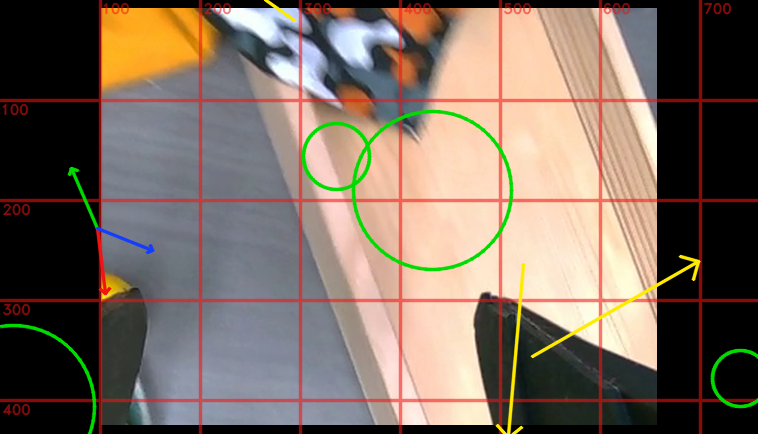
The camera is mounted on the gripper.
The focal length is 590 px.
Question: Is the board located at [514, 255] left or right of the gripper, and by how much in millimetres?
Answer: 134 right

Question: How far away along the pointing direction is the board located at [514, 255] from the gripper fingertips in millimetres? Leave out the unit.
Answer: 167

